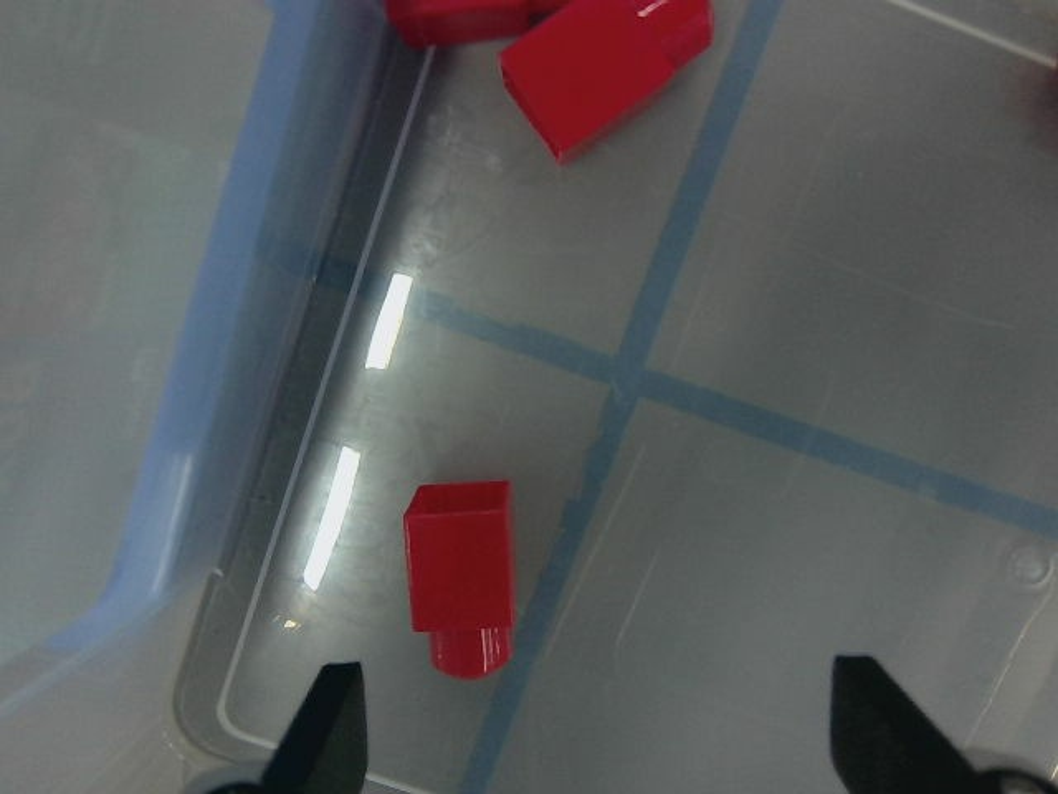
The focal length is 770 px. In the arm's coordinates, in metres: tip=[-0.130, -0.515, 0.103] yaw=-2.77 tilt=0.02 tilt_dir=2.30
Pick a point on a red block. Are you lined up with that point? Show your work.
Red block: pixel (457, 521)
Where the gripper would land: (570, 530)
Offset right in the picture ≈ -0.034 m
Offset up in the picture ≈ 0.015 m
Picture right, in the arm's axes = (cos(yaw), sin(yaw)) = (cos(-2.77), sin(-2.77)) = (-0.932, -0.363)
Picture up, in the arm's axes = (-sin(yaw), cos(yaw)) = (0.363, -0.932)
Move = offset right * picture right + offset up * picture up = -0.034 * (-0.932, -0.363) + 0.015 * (0.363, -0.932) = (0.037, -0.002) m
Goal = tip + move = (-0.130, -0.515) + (0.037, -0.002) = (-0.093, -0.517) m
Length of the move = sqrt(0.037^2 + (-0.002)^2) = 0.037 m
Lined up (within 0.02 m)? 0.037 >= 0.02, so no
